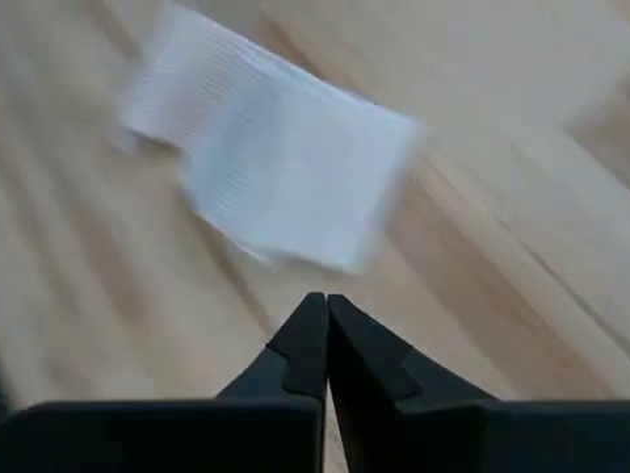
| lens-to-pixel 276,134 distance | 9.2 inches. |
| lens-to-pixel 168,107 distance | 10.4 inches. |
| lens-to-pixel 400,185 distance | 8.2 inches. |
| lens-to-pixel 223,183 distance | 9.8 inches. |
| lens-to-pixel 458,264 distance | 7.8 inches. |
| lens-to-pixel 592,327 distance | 7.0 inches. |
| true distance pixel 400,185 to pixel 223,183 | 4.1 inches. |
| measured distance pixel 168,107 to pixel 352,92 | 4.8 inches. |
